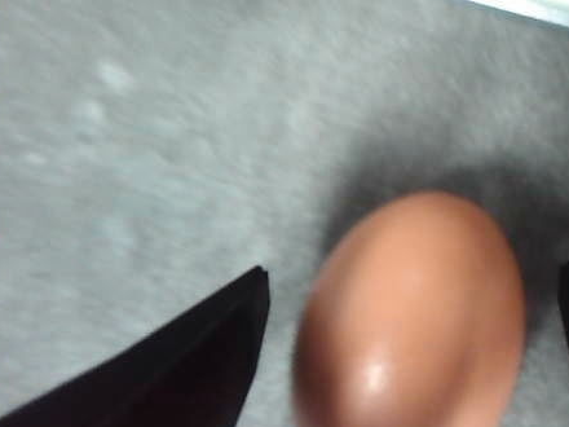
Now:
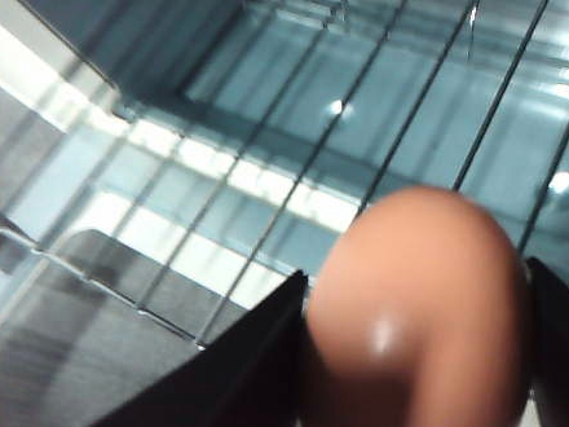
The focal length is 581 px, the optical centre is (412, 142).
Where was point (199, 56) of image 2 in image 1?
out of view
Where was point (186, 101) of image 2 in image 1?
out of view
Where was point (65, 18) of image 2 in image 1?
out of view
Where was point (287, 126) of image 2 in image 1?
out of view
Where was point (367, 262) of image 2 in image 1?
moved
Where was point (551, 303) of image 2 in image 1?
on the gripper
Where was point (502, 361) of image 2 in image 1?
moved
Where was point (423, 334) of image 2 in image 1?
moved
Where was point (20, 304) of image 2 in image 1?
out of view
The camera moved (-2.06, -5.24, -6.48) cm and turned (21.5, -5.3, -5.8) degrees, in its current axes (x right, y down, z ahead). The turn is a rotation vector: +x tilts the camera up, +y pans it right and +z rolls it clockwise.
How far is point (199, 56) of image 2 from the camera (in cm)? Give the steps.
Same point in image 1: out of view, so can't triangulate
Estimated depth: about 28.3 cm
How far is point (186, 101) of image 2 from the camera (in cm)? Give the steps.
Same point in image 1: out of view, so can't triangulate
Estimated depth: about 27.4 cm
